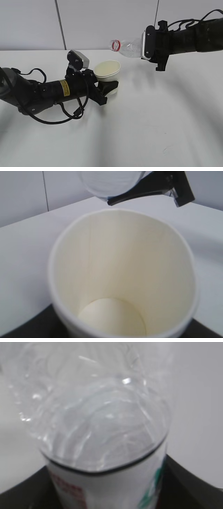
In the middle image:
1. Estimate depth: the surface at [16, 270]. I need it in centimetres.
approximately 24.4 centimetres
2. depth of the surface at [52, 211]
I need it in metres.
approximately 0.424 metres
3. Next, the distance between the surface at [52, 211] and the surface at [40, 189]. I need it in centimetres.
approximately 5.6 centimetres
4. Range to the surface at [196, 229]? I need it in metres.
approximately 0.421 metres
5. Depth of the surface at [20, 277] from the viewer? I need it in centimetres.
approximately 23.3 centimetres
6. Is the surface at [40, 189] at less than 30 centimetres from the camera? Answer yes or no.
no
